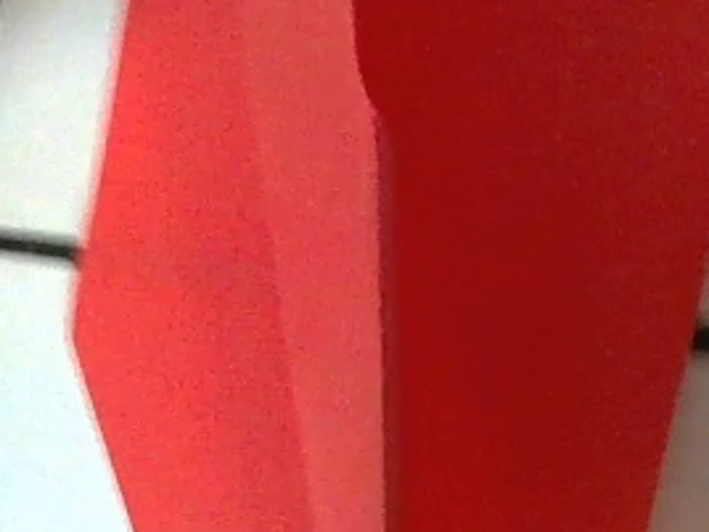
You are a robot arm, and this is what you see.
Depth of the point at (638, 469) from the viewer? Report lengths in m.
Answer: It's about 0.113 metres away.
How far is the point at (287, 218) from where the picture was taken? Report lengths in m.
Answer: Around 0.141 metres.
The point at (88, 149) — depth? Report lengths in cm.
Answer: It's 16.7 centimetres away.
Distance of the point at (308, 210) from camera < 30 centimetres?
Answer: Yes.
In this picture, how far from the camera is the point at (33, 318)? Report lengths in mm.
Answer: It's about 173 millimetres away.
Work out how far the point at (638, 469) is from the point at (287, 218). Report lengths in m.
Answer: It comes to 0.057 metres.
